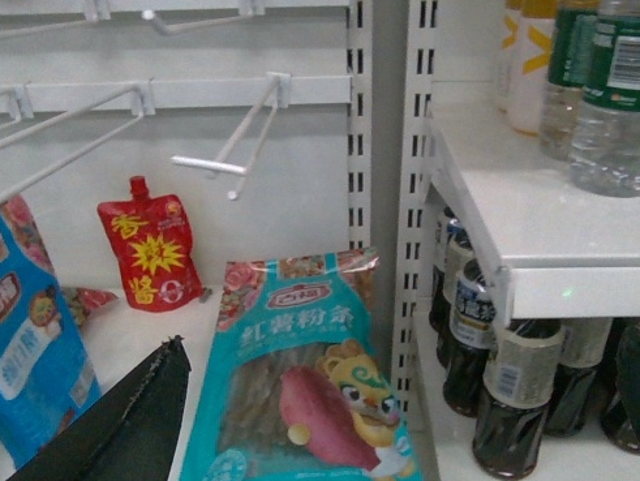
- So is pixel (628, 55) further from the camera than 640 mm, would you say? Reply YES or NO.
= NO
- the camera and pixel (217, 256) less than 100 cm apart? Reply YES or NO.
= YES
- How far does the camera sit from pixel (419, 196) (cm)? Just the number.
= 66.3
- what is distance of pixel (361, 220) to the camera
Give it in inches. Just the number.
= 27.2
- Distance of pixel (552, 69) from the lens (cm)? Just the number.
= 40.7
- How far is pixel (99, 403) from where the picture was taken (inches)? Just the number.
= 3.2
